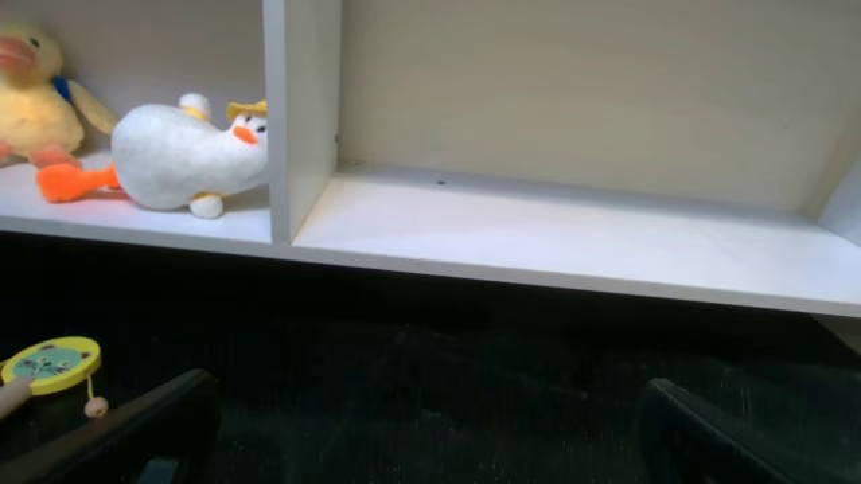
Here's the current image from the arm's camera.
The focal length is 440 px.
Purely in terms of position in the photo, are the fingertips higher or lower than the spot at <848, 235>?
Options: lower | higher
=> lower
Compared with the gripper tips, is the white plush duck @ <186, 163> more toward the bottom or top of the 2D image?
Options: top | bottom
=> top
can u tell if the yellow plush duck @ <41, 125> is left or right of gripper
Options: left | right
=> left
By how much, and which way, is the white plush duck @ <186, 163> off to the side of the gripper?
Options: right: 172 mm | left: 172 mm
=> left: 172 mm
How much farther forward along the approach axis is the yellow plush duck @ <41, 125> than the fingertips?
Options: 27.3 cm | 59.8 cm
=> 27.3 cm
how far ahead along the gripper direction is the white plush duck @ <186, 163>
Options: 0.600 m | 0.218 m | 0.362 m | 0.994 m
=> 0.218 m
